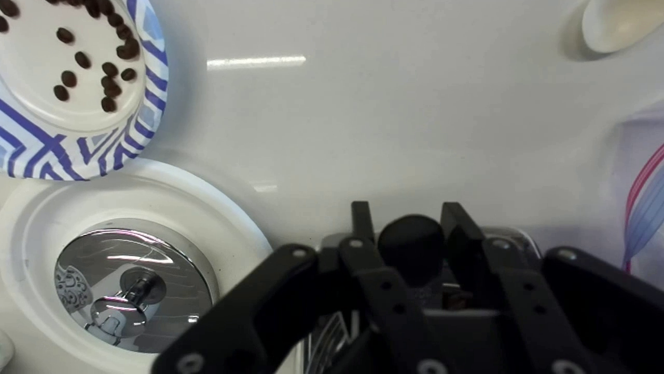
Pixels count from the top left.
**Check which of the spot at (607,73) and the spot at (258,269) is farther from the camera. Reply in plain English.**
The spot at (607,73) is further.

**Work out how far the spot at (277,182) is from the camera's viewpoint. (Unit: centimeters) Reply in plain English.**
Approximately 28.1 centimetres.

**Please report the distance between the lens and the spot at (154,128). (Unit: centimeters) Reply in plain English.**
Approximately 23.0 centimetres.

